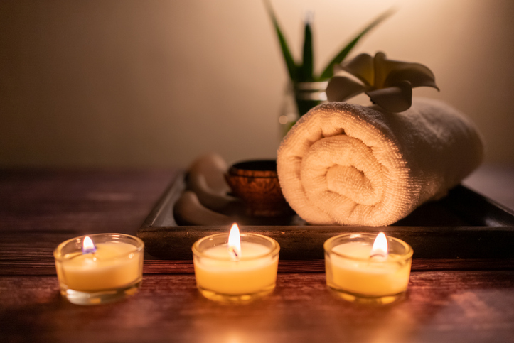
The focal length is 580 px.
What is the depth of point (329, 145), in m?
0.380
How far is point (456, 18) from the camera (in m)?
0.716
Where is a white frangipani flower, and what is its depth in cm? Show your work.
Location: (380, 80)
Edge pixels: (329, 82), (434, 82)
Apparent size = 434 − 329 = 105 px
True size ≈ 7.4 cm
Distance = focal length × true size / apparent size = 580 × 7.4 / 105 = 40.9 cm
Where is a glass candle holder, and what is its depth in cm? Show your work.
Location: (99, 268)
Edge pixels: (57, 277), (142, 259)
Apparent size = √((142 − 57)² + (277 − 259)²) = 87 px
True size ≈ 4.9 cm
Distance = focal length × true size / apparent size = 580 × 4.9 / 87 = 32.7 cm
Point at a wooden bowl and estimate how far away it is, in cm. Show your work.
Location: (258, 187)
Edge pixels: (237, 163), (281, 214)
Apparent size = √((281 − 237)² + (214 − 163)²) = 67 px
True size ≈ 5.3 cm
Distance = focal length × true size / apparent size = 580 × 5.3 / 67 = 45.9 cm
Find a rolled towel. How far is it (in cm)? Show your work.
Location: (374, 160)
Edge pixels: (279, 177), (480, 142)
Apparent size = √((480 − 279)² + (177 − 142)²) = 204 px
True size ≈ 13.5 cm
Distance = focal length × true size / apparent size = 580 × 13.5 / 204 = 38.4 cm
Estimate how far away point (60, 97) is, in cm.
74.1
